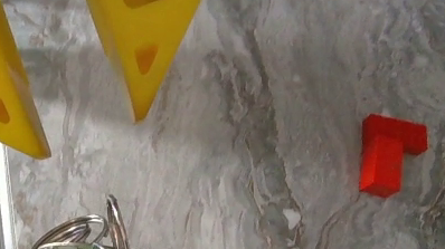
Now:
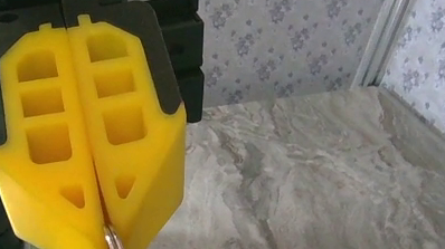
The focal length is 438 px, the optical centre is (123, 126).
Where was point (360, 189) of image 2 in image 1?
out of view
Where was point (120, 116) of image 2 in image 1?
moved
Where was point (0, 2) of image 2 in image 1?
moved
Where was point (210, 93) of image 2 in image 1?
out of view
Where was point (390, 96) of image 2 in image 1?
out of view
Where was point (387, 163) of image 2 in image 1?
out of view
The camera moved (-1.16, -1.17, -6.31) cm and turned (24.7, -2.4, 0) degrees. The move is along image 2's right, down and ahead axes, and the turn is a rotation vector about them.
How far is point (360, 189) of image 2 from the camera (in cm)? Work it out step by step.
In image 1: out of view, so can't triangulate
Estimated depth ≈ 67.7 cm
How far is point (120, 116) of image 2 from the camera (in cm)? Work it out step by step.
In image 1: it moved, so can't triangulate
Estimated depth ≈ 11.1 cm
